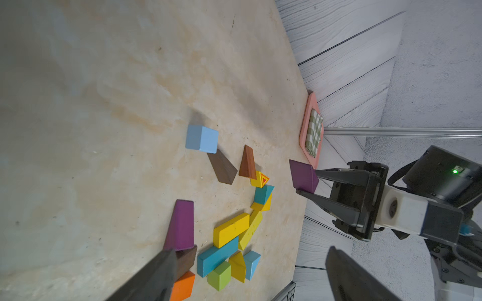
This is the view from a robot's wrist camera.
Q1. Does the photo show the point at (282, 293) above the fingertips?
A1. No.

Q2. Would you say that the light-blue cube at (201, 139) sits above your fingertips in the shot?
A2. Yes.

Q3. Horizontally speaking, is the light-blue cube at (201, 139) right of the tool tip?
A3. no

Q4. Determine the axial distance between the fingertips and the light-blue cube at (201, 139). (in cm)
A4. 14.2 cm forward.

